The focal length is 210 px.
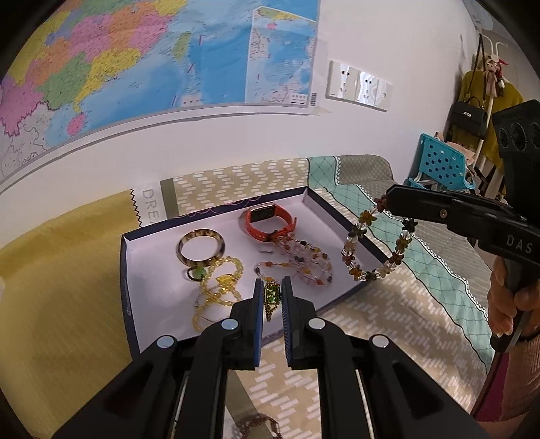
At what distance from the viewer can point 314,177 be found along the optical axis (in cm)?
44.2

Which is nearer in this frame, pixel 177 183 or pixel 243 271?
pixel 243 271

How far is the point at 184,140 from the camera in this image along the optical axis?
0.287m

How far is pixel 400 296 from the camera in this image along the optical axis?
0.745 feet

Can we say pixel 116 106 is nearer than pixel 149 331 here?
No

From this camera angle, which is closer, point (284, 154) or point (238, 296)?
point (238, 296)

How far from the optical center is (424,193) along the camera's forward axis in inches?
4.03

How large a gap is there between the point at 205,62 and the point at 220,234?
26.3 cm

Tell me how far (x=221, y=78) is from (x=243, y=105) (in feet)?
0.206

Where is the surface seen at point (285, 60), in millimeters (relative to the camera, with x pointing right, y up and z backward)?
(26, 302, -268)

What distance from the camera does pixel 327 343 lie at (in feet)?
0.218

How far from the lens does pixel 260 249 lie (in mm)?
265

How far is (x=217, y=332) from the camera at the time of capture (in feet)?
0.241

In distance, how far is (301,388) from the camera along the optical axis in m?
0.147

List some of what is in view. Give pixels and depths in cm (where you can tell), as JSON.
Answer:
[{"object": "blue chair", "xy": [439, 164], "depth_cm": 59.8}, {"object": "tortoiseshell bangle", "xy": [201, 248]}, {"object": "brown chain", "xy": [255, 422]}, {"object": "navy tray", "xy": [125, 287], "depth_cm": 17.4}, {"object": "orange watch", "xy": [270, 223], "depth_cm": 30.6}, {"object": "flower-bead bracelet", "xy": [378, 249]}]

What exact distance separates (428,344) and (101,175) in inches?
20.51

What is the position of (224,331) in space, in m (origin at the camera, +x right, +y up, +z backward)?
(-0.018, -0.039, -0.074)

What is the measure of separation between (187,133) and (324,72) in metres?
0.291
